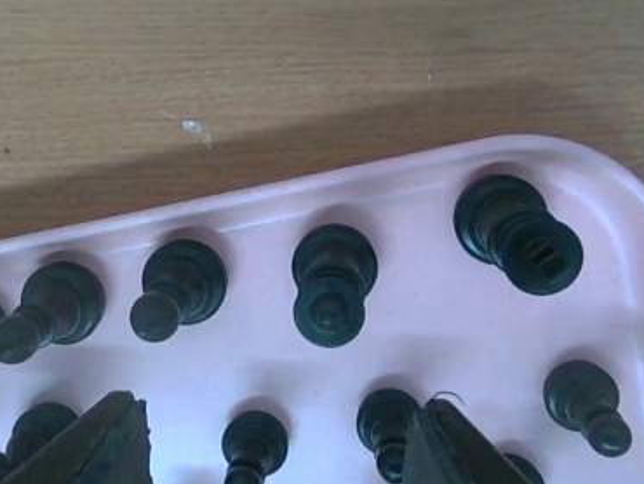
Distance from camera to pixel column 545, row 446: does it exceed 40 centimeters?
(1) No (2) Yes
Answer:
(1) No
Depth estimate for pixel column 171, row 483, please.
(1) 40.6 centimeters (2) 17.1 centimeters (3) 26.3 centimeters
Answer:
(2) 17.1 centimeters
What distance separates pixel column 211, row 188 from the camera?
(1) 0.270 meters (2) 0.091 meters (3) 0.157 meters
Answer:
(3) 0.157 meters
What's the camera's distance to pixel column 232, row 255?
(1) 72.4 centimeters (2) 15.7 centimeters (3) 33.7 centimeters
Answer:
(2) 15.7 centimeters
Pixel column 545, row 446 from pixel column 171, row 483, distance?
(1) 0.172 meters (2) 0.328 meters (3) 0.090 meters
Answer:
(3) 0.090 meters
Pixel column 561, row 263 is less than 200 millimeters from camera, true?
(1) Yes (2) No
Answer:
(1) Yes
